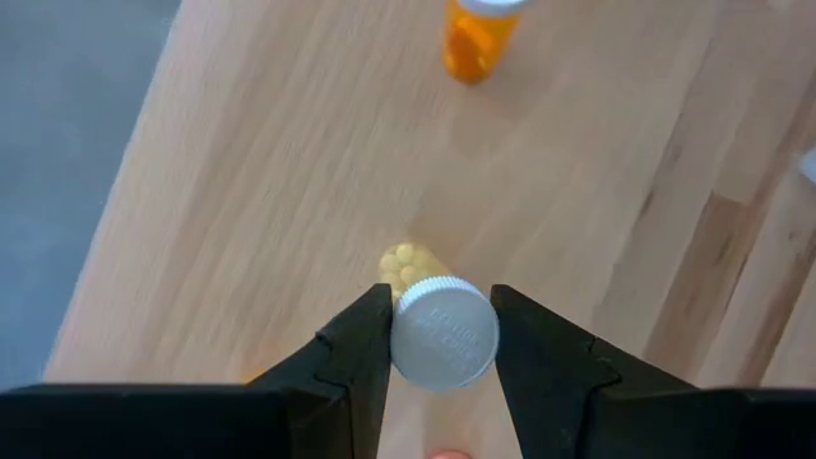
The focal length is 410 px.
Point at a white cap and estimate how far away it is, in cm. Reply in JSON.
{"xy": [446, 320], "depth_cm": 9.3}
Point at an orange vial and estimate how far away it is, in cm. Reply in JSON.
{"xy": [482, 19], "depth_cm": 11.2}
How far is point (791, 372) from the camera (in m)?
0.301
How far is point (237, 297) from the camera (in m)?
0.158
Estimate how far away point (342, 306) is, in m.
0.158
